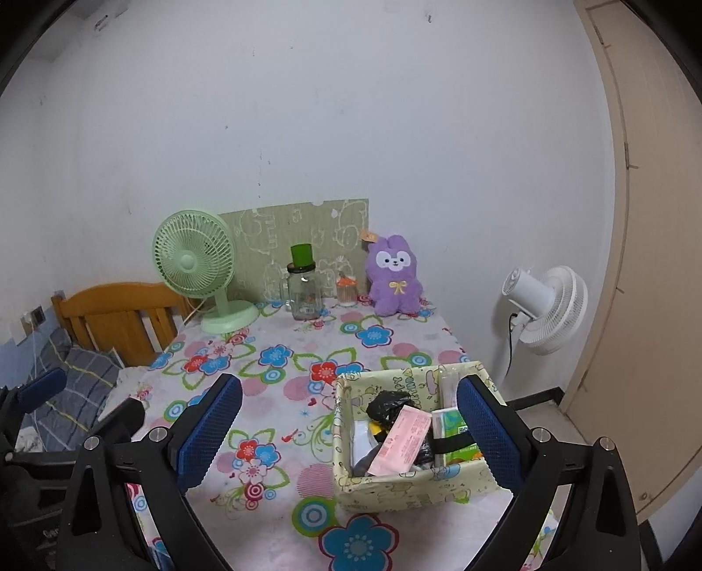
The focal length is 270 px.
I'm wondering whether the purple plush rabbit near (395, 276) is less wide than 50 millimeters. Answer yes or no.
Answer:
no
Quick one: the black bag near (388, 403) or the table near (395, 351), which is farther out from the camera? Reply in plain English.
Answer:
Comparing the table near (395, 351) with the black bag near (388, 403), the object at greater depth is the table.
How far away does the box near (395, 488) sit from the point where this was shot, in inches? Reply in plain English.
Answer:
The distance from the camera to the box near (395, 488) is 7.9 inches.
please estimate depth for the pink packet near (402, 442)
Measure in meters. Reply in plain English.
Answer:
The pink packet near (402, 442) is at a depth of 0.259 meters.
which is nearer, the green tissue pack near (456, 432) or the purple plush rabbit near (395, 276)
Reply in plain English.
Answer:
Comparing the green tissue pack near (456, 432) with the purple plush rabbit near (395, 276), the nearer to the camera is the green tissue pack.
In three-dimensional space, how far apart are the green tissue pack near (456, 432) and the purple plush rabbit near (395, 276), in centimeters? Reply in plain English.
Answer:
The segment joining the green tissue pack near (456, 432) and the purple plush rabbit near (395, 276) has a length of 46.9 centimeters.
